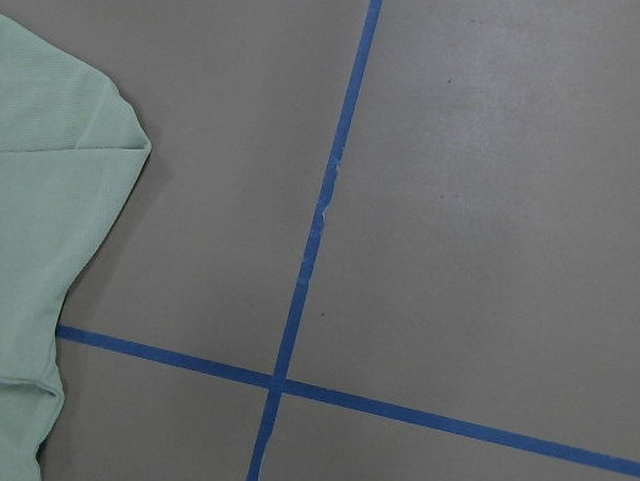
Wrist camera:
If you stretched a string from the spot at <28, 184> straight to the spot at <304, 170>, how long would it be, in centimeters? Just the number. 22.2
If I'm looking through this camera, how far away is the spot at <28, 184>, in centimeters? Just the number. 46.7
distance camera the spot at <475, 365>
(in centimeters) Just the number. 40.9
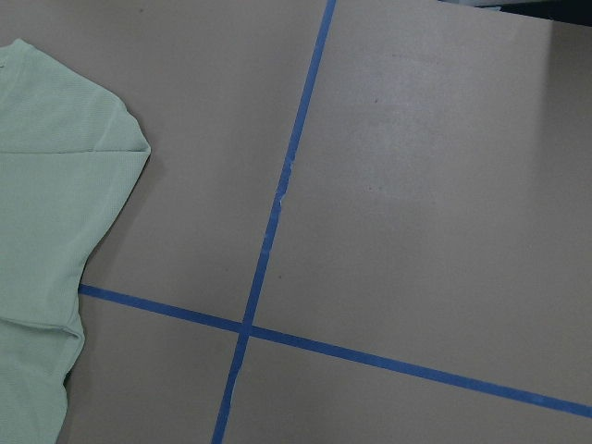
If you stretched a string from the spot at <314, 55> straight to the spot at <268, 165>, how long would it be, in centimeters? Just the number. 13.6
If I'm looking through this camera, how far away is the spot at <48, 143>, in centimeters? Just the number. 46.8
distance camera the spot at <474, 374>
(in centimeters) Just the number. 39.9
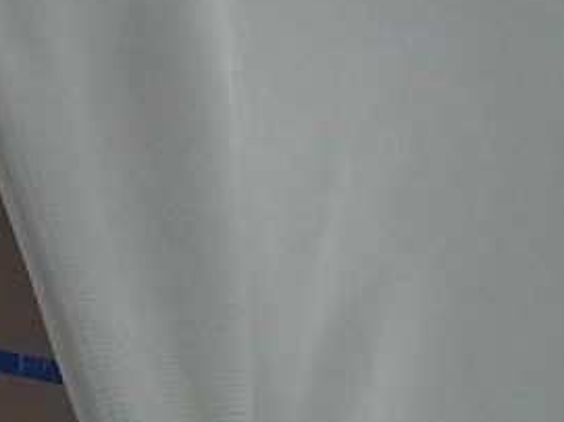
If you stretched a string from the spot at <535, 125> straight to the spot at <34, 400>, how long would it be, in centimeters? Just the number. 27.9
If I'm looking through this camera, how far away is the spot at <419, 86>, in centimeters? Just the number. 46.5
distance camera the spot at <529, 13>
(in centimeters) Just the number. 51.7
